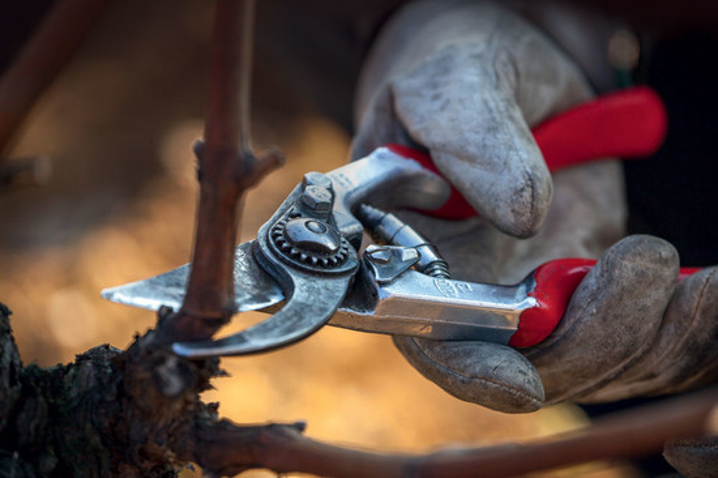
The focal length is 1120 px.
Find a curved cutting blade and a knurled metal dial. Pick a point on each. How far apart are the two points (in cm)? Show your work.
Curved cutting blade: at (176, 286), depth: about 32.1 cm
Knurled metal dial: at (308, 242), depth: about 35.0 cm
Difference across the image: about 3.9 cm
Depth difference = 35.0 - 32.1 = 2.9 cm
Total distance = sqrt(difference across the image^2 + depth difference^2) = sqrt(3.9^2 + 2.9^2) = 4.9 cm
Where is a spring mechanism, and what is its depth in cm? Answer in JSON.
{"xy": [404, 238], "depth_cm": 38.2}
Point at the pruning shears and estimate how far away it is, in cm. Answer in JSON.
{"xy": [400, 260], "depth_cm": 36.3}
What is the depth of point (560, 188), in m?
0.49
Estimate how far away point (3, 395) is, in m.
0.31
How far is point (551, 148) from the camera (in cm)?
47.3
